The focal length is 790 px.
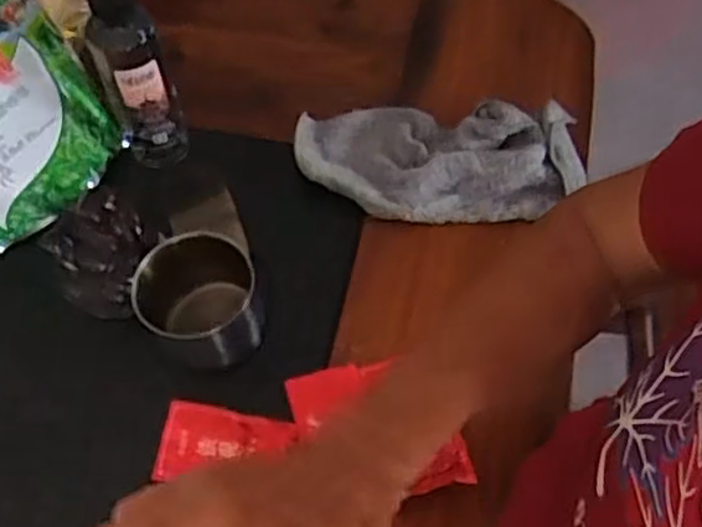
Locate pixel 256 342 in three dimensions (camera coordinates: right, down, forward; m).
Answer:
(-0.077, 0.064, 0.646)

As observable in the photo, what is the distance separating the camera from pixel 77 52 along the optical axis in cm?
67.9

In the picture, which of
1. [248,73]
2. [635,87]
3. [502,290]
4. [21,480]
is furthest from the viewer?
[635,87]

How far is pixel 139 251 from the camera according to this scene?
621 millimetres

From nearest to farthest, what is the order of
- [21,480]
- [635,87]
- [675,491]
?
[675,491] → [21,480] → [635,87]

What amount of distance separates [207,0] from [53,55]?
0.612 feet

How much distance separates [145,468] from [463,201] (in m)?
0.334

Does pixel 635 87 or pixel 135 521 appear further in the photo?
pixel 635 87

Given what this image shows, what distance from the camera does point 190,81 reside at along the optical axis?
75.4 centimetres

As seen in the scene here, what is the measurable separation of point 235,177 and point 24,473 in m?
0.290

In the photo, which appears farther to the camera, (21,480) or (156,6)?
(156,6)

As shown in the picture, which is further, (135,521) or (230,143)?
(230,143)

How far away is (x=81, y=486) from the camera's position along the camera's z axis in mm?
612

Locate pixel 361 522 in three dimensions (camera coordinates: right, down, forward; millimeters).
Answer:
(4, 100, 308)

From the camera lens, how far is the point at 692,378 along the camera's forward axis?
0.312 metres

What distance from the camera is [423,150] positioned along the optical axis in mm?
698

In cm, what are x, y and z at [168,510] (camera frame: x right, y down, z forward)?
(-6.8, 9.2, 30.0)

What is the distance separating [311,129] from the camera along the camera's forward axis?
0.709 m

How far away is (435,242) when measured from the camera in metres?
0.659

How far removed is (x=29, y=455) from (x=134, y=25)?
1.095 feet

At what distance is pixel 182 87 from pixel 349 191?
202 millimetres

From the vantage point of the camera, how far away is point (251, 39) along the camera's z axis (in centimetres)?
78.9

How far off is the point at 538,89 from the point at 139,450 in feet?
1.700
